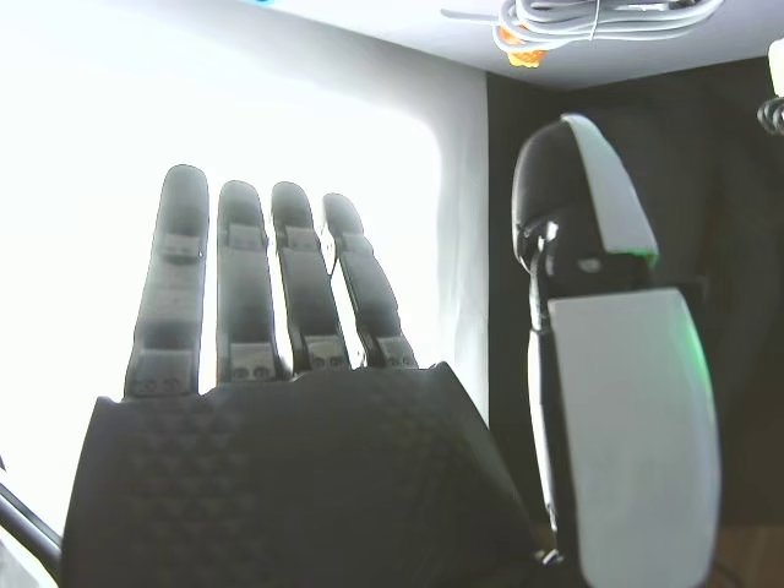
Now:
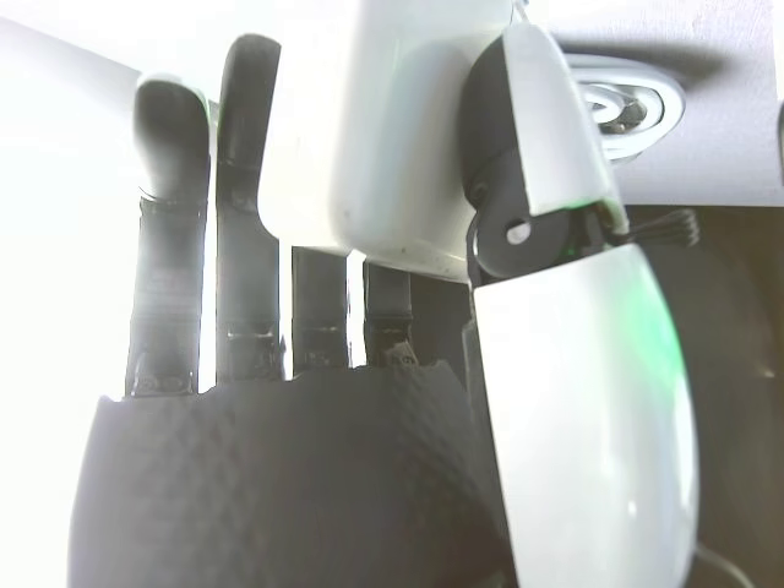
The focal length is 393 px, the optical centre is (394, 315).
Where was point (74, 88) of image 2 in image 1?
[300, 45]
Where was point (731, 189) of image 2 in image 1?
out of view
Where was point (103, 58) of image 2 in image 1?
[314, 19]
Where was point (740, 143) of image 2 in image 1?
out of view
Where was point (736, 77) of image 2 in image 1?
out of view
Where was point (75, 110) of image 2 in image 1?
[302, 60]
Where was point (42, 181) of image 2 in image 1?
[291, 111]
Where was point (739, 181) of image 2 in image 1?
out of view
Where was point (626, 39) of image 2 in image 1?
out of view
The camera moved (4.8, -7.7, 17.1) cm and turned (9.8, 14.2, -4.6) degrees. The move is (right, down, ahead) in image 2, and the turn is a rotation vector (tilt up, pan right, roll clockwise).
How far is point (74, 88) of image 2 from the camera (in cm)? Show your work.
Same point in image 1: (300, 45)
Lens distortion: too large to triangulate
Depth by eye: about 28.1 cm
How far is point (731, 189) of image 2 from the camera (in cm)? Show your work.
Same point in image 1: out of view, so can't triangulate
Depth by eye: about 36.8 cm
